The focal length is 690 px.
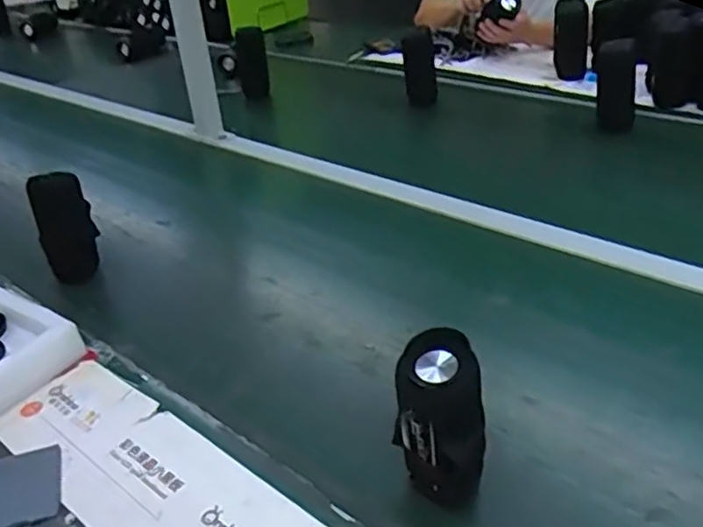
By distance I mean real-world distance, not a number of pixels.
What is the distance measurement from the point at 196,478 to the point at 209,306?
40.8cm

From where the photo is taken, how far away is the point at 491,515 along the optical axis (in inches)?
23.14

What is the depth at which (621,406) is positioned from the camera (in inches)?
26.86

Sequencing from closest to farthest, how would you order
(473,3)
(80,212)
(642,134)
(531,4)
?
(80,212), (642,134), (473,3), (531,4)

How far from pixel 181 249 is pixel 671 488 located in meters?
0.763

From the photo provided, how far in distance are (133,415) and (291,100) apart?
1163 mm

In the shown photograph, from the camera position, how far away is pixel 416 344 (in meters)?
0.549

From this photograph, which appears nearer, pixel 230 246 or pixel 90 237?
pixel 90 237

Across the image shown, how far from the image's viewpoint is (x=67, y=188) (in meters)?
0.925

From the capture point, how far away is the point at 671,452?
622 mm

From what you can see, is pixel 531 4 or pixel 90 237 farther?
pixel 531 4

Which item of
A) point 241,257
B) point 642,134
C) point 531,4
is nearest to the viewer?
point 241,257

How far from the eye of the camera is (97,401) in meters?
0.732

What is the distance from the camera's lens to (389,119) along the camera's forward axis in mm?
1836

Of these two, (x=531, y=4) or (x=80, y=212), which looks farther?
(x=531, y=4)

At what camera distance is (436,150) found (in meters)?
1.583

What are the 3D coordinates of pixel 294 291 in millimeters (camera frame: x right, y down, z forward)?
(-74, 36, 892)

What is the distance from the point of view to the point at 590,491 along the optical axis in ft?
1.949

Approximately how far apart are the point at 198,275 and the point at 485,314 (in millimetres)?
465

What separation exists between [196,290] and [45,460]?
407 mm

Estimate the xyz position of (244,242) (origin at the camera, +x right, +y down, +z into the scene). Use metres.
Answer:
(-0.168, -0.034, 1.089)

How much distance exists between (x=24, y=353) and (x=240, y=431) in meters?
0.270

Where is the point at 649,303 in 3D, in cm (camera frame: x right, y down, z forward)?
(34.2, 4.6, 79.3)
